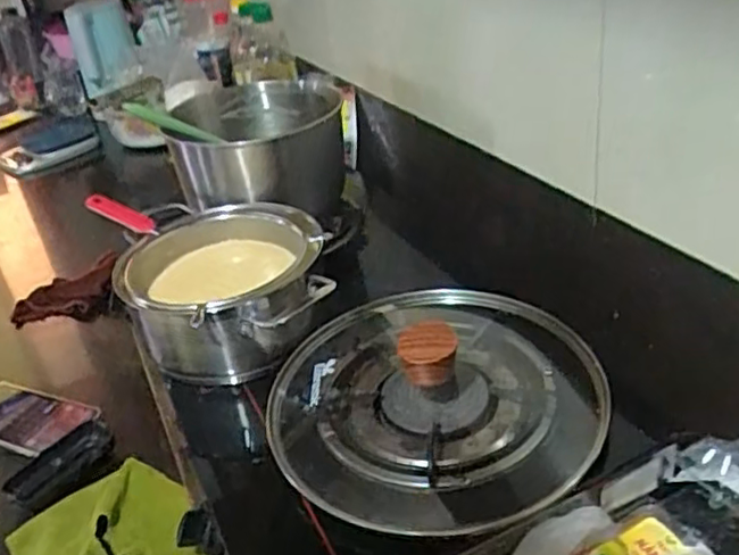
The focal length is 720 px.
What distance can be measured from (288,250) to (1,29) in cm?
169.8

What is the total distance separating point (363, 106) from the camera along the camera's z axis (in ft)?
3.795

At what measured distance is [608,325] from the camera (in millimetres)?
709

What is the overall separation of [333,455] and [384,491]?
0.207 ft

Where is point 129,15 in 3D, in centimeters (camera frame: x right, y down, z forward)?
(-65.5, -71.4, 196.9)

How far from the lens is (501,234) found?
0.968 meters

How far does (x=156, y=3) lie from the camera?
1.922 m

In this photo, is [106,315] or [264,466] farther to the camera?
[106,315]

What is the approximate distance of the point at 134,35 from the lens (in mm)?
1887

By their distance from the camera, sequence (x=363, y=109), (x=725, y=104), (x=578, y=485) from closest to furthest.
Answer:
(x=578, y=485) < (x=725, y=104) < (x=363, y=109)

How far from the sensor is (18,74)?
6.575ft

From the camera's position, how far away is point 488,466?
55.7 cm

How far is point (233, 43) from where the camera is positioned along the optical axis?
1.473 m

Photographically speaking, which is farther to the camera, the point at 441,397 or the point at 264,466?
the point at 264,466

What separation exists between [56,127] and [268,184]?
3.844 ft

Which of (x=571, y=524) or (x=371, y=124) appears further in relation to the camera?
(x=371, y=124)

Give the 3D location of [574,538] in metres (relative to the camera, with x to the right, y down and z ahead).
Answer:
(0.150, 0.191, 0.528)

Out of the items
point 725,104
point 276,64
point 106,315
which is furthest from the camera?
point 276,64

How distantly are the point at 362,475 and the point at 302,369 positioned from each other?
170 millimetres

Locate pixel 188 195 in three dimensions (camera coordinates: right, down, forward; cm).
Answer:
(-22.8, -10.4, 90.8)

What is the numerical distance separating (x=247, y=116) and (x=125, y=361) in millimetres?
369

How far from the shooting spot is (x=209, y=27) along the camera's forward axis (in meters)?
1.589

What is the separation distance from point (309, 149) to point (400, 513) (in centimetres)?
45.1
